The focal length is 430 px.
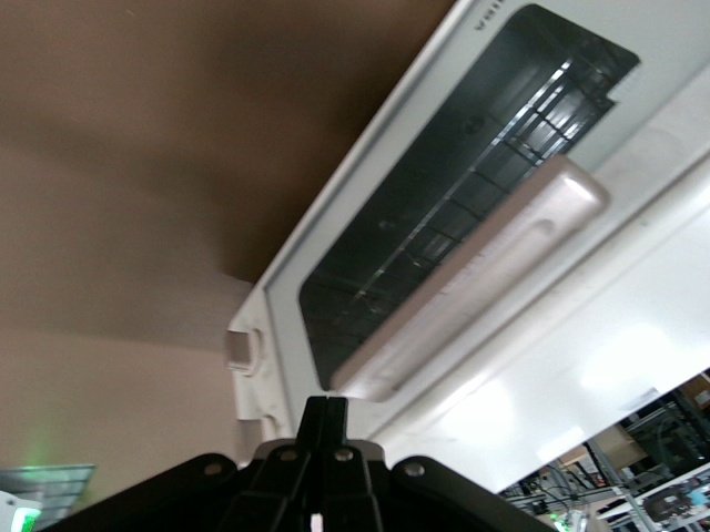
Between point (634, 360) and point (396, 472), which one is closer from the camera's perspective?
point (396, 472)

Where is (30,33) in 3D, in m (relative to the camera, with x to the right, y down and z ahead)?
(-0.168, -0.119, 0.217)

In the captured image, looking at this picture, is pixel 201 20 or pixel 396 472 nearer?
pixel 396 472

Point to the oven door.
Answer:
[445,233]

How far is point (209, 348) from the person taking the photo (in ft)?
1.446

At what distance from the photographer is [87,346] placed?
1.261 ft

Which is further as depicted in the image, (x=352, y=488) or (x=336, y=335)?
(x=336, y=335)

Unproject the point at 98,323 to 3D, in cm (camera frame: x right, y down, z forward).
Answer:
(-22.7, 4.9, 36.8)

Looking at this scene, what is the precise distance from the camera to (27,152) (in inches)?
10.03

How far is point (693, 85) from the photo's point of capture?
13.7 centimetres

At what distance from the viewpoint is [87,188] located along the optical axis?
28.2 cm

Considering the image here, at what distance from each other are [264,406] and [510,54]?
10.13 inches

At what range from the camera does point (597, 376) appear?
8.59 inches

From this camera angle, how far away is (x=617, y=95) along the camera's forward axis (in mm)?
158

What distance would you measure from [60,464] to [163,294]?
317 mm

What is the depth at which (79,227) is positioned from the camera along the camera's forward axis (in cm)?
30.0

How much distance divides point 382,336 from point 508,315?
51 mm

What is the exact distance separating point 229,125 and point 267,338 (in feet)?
0.496
